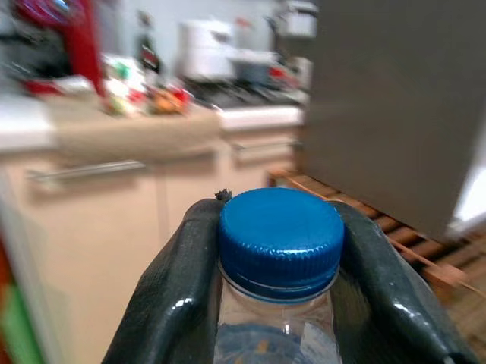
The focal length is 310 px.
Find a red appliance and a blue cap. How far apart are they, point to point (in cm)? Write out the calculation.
Red appliance: at (71, 17), depth ≈ 80.4 cm
Blue cap: at (282, 234), depth ≈ 6.8 cm
Difference in the image plane ≈ 63.5 cm
Depth difference = 80.4 - 6.8 = 73.6 cm
Total distance = √(difference in the image plane² + depth difference²) = √(63.5² + 73.6²) = 97.2 cm
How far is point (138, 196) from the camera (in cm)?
64.2
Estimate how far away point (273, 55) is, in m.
0.885
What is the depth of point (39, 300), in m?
0.621
